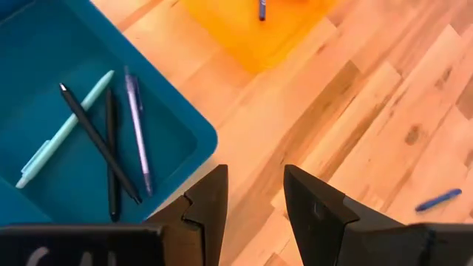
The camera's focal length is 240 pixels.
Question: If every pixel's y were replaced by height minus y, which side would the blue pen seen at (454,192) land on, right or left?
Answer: right

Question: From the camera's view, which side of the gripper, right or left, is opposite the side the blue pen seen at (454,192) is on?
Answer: left

